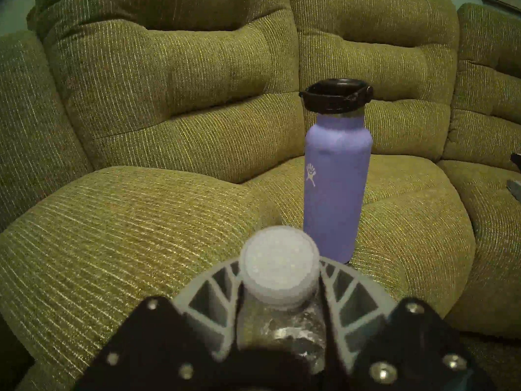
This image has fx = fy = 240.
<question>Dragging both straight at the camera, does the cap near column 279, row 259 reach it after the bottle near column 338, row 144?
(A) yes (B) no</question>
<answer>(B) no</answer>
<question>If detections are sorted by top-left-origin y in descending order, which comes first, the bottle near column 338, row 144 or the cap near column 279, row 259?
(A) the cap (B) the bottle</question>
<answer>(A) the cap</answer>
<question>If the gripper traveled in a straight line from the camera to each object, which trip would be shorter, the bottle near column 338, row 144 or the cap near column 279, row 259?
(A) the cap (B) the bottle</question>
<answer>(A) the cap</answer>
